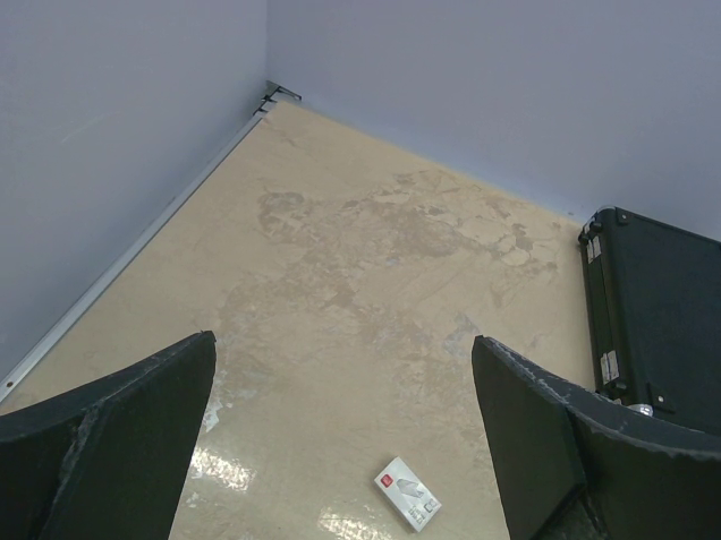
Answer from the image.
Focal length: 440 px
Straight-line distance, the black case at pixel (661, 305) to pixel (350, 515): 15.9in.
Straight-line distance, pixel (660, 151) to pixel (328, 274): 17.7in.
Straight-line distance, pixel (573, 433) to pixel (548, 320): 18.9in.
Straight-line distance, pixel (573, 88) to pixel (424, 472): 18.8in.
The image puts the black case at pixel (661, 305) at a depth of 19.2in.
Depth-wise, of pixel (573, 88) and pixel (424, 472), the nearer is pixel (424, 472).
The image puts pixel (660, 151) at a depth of 21.7in.
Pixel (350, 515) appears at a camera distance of 14.2in.
